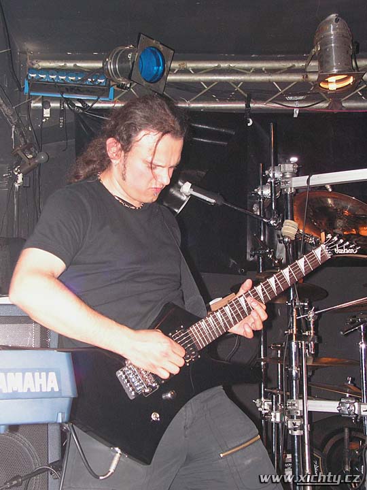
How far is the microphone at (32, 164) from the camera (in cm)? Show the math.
Opposite edges: (13, 173), (47, 154)
Real span parallel to the image plane ≈ 18.1 cm
Apparent span = √((47 − 13)² + (173 − 154)²) = 39 px
Focal length ≈ 780 px
Depth = focal length × real span / apparent span = 780 × 18.1 / 39 = 362.0 cm
